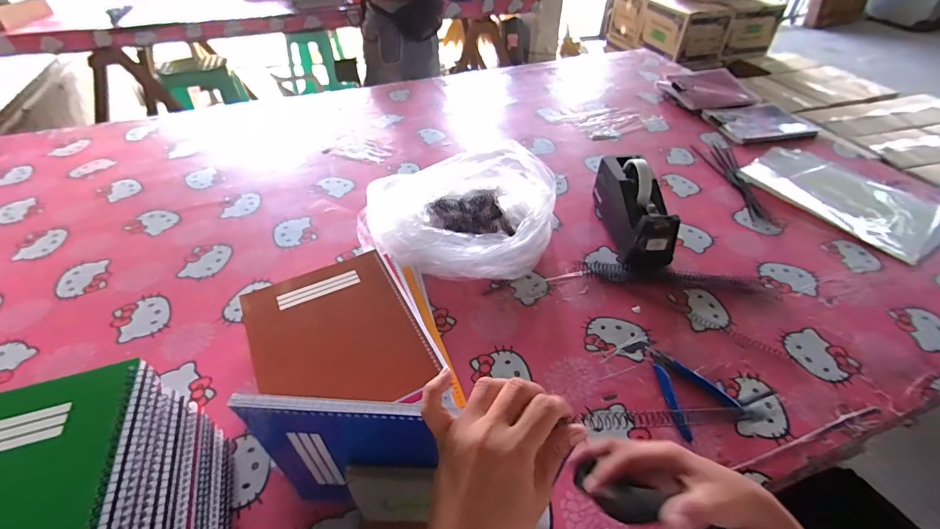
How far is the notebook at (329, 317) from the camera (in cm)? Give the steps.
Edges: (245, 331), (427, 332)
True span parallel to the image plane ≈ 23.9 cm
Apparent span = √((427 - 245)² + (332 - 331)²) = 182 px
Focal length ≈ 420 px
Depth = focal length × true span / apparent span = 420 × 23.9 / 182 = 55.2 cm
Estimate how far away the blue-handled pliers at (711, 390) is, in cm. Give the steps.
Edges: (648, 349), (744, 412)
True span parallel to the image plane ≈ 14.7 cm
Apparent span = √((744 - 648)² + (412 - 349)²) = 115 px
Depth = focal length × true span / apparent span = 420 × 14.7 / 115 = 53.7 cm
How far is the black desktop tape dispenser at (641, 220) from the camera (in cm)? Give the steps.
Edges: (607, 155), (662, 267)
True span parallel to the image plane ≈ 21.4 cm
Apparent span = √((662 - 607)² + (267 - 155)²) = 125 px
Depth = focal length × true span / apparent span = 420 × 21.4 / 125 = 71.9 cm
